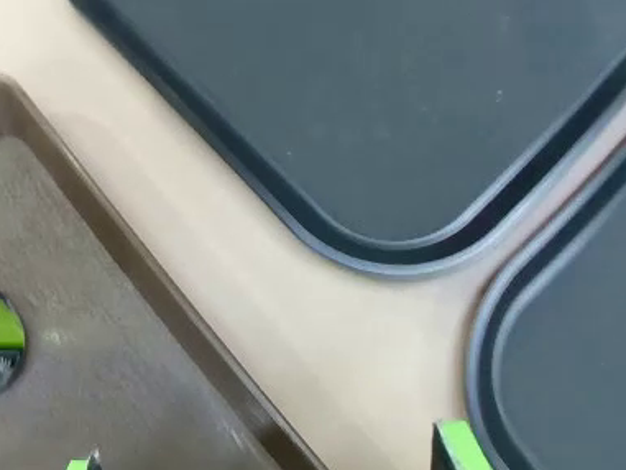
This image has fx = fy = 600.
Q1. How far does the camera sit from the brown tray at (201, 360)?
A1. about 23.4cm

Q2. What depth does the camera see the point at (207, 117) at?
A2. about 25.5cm

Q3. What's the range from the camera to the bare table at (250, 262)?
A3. about 24.5cm

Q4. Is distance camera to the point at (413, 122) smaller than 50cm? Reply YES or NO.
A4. YES

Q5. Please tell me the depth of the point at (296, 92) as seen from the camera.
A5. about 25.5cm

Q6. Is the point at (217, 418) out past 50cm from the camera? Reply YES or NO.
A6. NO

